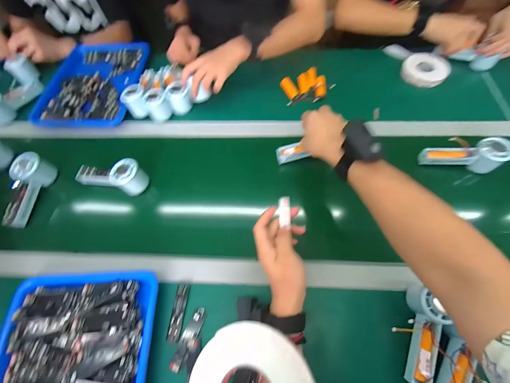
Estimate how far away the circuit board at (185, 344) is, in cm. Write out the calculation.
Endpoints: (204, 308), (173, 372)
Physical size ≈ 12.0 cm
Apparent size = √((204 − 173)² + (372 − 308)²) = 71 px
Focal length ≈ 240 px
Depth = focal length × physical size ÷ apparent size = 240 × 12.0 ÷ 71 = 40.6 cm
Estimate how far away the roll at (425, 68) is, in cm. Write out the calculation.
Endpoints: (400, 70), (451, 70)
Physical size ≈ 14.1 cm
Apparent size = 451 − 400 = 51 px
Depth = focal length × physical size ÷ apparent size = 240 × 14.1 ÷ 51 = 66.4 cm
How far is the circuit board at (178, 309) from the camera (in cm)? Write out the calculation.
Endpoints: (184, 283), (171, 343)
Physical size ≈ 10.9 cm
Apparent size = √((184 − 171)² + (343 − 283)²) = 61 px
Depth = focal length × physical size ÷ apparent size = 240 × 10.9 ÷ 61 = 42.9 cm
